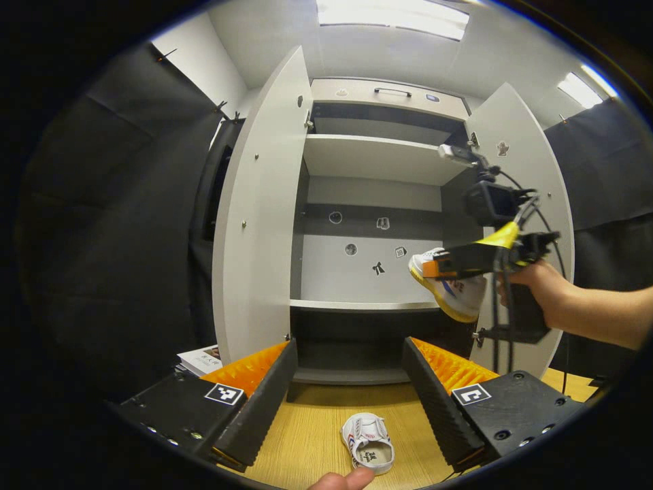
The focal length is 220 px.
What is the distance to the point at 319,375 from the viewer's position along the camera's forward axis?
1.338 feet

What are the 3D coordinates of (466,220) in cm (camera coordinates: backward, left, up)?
(-50.4, -38.2, 7.8)

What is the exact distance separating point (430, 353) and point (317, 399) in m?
0.505

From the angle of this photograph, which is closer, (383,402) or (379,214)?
(383,402)

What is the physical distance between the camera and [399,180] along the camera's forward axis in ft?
2.251

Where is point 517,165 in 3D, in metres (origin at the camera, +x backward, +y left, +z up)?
(-0.273, -0.365, 0.183)

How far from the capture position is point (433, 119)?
1.633 ft

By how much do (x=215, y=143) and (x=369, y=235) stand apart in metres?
1.018

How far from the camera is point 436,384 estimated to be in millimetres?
75

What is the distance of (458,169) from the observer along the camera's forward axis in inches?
20.51

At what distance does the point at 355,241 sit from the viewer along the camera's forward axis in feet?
2.273

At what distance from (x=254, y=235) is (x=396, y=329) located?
0.575 meters

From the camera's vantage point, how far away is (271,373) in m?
0.102

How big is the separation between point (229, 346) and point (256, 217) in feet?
0.583

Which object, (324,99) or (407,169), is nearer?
(324,99)

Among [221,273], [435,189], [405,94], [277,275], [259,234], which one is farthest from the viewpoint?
[435,189]

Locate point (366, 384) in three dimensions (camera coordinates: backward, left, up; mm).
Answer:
(-375, -74, -342)

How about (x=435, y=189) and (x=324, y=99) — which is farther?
(x=435, y=189)

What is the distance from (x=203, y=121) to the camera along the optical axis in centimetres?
79.5

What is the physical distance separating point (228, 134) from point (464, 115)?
3.755ft

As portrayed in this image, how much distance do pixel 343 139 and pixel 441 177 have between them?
35.5 centimetres

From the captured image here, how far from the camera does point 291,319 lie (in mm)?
443

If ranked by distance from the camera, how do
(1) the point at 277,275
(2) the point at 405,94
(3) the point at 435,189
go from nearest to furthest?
(1) the point at 277,275
(2) the point at 405,94
(3) the point at 435,189
